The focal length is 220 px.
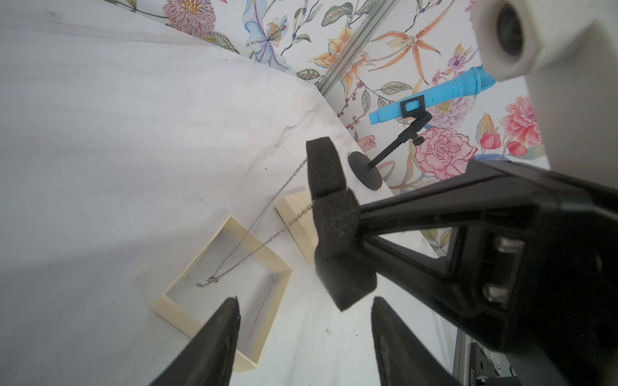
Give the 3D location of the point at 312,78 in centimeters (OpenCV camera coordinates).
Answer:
(2.0, -34.7, 73.6)

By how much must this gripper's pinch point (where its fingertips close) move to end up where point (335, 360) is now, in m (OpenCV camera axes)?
(0.031, 0.121, 0.135)

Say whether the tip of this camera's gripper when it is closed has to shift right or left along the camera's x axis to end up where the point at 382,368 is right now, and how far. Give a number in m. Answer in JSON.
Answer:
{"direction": "right", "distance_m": 0.030}

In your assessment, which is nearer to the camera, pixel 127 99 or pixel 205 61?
pixel 127 99

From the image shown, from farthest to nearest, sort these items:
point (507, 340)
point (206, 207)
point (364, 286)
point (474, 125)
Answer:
point (474, 125) > point (206, 207) > point (364, 286) > point (507, 340)

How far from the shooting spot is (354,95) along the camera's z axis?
2.389 feet

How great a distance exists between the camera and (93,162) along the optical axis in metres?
0.194

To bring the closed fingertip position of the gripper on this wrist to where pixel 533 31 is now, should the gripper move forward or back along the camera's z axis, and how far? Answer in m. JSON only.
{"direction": "back", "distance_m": 0.033}

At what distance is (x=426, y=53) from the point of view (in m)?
0.596

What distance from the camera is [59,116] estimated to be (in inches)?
7.79

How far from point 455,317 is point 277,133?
1.230 feet

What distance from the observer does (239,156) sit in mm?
314

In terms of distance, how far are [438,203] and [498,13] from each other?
0.208 feet

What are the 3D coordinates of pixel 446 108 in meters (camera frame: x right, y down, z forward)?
(0.376, -0.201, 0.581)

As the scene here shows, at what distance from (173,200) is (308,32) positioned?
563 mm

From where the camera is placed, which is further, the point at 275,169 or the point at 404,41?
the point at 404,41

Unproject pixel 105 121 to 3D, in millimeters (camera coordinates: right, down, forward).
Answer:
(-206, -65, 222)

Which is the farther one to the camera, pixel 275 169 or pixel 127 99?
pixel 275 169

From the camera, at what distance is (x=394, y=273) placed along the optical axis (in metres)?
0.104

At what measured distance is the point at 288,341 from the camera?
212 millimetres

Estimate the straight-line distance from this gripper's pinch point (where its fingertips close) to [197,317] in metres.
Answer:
0.130

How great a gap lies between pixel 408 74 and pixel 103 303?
0.751m

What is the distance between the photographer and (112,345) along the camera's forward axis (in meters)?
0.141

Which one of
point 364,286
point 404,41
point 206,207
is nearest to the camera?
point 364,286

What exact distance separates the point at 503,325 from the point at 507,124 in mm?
631

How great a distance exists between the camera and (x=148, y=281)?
0.171 metres

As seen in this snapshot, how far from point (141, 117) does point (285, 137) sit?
0.229 metres
